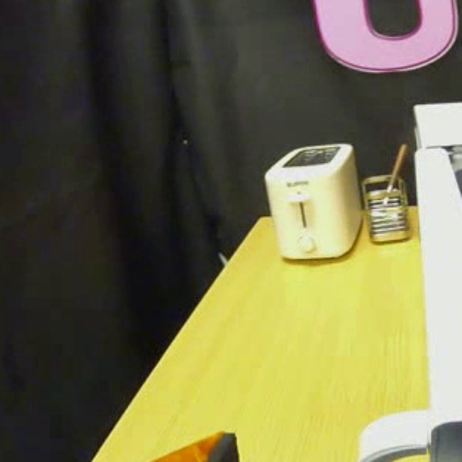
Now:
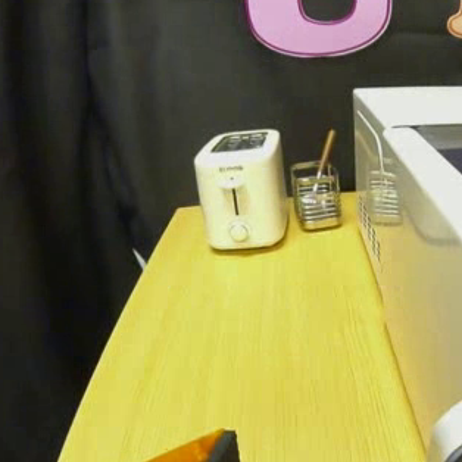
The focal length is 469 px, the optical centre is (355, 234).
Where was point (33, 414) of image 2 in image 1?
[104, 401]
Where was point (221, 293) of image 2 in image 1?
[284, 301]
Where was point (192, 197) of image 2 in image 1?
[267, 209]
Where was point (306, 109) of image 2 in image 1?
[384, 123]
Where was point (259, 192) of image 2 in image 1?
[326, 205]
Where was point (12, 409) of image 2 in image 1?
[84, 395]
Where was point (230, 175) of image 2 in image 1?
[297, 190]
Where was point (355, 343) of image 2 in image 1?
[397, 355]
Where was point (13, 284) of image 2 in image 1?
[95, 285]
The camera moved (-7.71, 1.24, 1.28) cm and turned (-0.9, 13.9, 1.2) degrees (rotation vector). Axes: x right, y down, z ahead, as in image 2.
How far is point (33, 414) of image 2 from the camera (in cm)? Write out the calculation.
Match in image 1: (104, 401)
Lens distortion: too large to triangulate
Depth by eye ≈ 53.4 cm
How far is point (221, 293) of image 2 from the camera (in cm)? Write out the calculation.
Match in image 1: (284, 301)
Lens distortion: too large to triangulate
Depth by eye ≈ 61.1 cm
